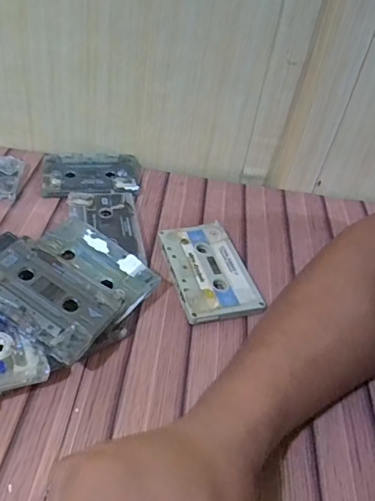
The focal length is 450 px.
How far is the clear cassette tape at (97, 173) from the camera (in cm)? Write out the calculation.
Edges: (41, 175), (141, 175)
Real span ≈ 10.8 cm
Span in pixels = 141 − 41 = 100 px
Depth = focal length × real span ÷ span in pixels = 450 × 10.8 ÷ 100 = 48.6 cm
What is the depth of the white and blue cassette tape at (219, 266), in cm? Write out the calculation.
Edges: (196, 226), (228, 318)
Real span ≈ 8.4 cm
Span in pixels = √((228 − 196)² + (318 − 226)²) = 97 px
Depth = focal length × real span ÷ span in pixels = 450 × 8.4 ÷ 97 = 39.0 cm
